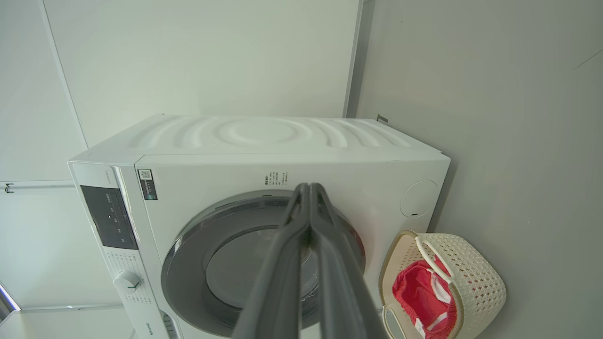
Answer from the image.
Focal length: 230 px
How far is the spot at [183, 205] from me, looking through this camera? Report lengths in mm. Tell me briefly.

The range from the camera to the spot at [183, 205] is 385 mm.

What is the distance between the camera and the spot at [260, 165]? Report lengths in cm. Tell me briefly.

The spot at [260, 165] has a depth from the camera of 38.9 cm.

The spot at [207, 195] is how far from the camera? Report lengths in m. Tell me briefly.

In camera coordinates, the spot at [207, 195] has a depth of 0.384 m.

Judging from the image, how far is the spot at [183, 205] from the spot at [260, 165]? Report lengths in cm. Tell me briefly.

Going straight from the spot at [183, 205] to the spot at [260, 165] covers 14.4 cm.

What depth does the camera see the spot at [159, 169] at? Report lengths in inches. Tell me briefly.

The spot at [159, 169] has a depth from the camera of 14.3 in.

